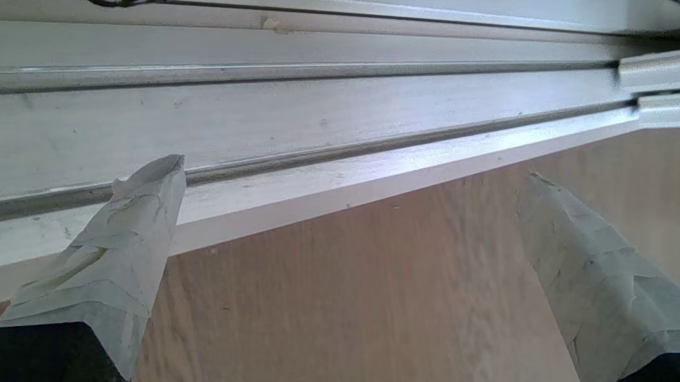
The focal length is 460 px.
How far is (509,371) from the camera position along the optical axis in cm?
51.6

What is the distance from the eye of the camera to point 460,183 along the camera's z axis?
1.421 feet

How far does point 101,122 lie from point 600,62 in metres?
0.464

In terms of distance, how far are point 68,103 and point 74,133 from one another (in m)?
0.011

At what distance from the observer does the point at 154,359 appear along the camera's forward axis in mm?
248

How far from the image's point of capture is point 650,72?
1.472 ft

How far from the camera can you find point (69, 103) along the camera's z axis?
0.153 metres

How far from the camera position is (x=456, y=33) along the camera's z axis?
304 millimetres

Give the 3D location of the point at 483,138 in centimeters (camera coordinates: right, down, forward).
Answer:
(10.1, -3.7, 33.4)

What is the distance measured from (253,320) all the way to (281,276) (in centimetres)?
3.4

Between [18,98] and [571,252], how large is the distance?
0.551 feet

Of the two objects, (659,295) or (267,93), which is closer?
(659,295)

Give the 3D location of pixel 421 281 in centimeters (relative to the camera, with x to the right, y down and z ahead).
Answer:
(7.0, 7.9, 40.4)

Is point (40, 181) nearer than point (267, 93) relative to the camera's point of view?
Yes

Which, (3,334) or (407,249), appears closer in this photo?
(3,334)

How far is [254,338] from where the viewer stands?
0.955 ft

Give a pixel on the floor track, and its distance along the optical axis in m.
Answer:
(282, 115), 0.214 m

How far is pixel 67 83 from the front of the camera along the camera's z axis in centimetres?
15.3
